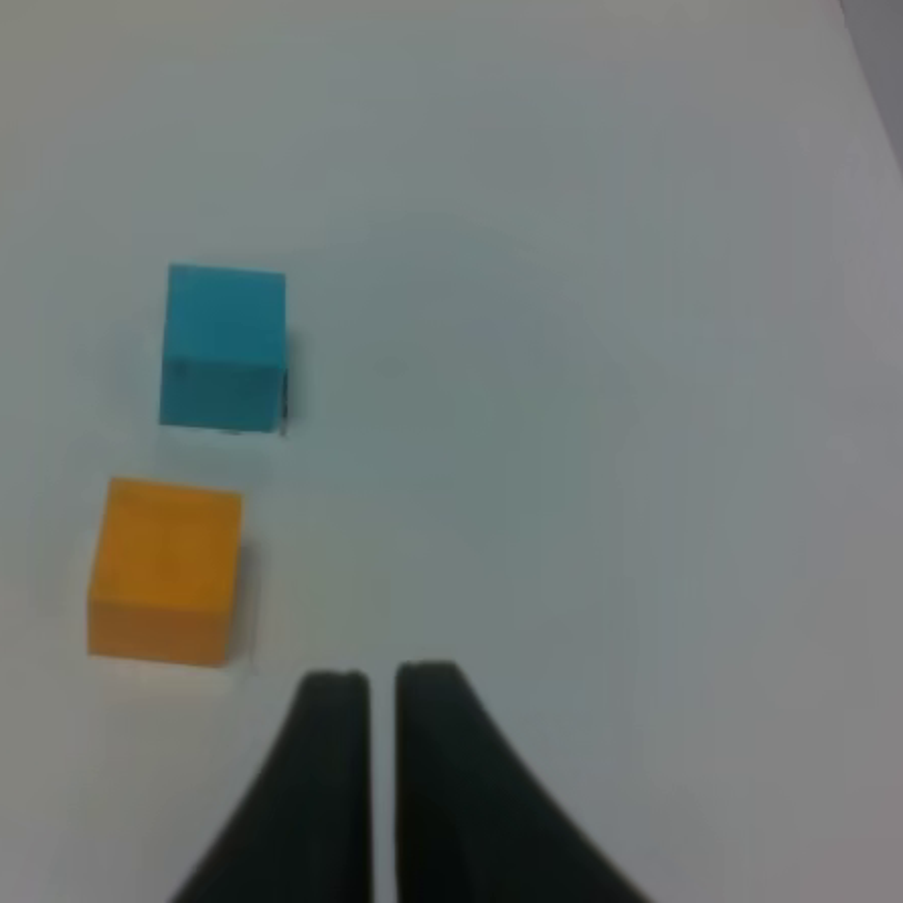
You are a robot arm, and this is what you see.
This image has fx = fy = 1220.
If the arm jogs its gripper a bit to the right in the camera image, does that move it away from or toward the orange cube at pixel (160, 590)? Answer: away from
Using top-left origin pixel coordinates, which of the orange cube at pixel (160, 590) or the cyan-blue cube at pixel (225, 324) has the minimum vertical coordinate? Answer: the cyan-blue cube
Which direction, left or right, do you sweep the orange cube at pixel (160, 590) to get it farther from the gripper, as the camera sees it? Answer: left
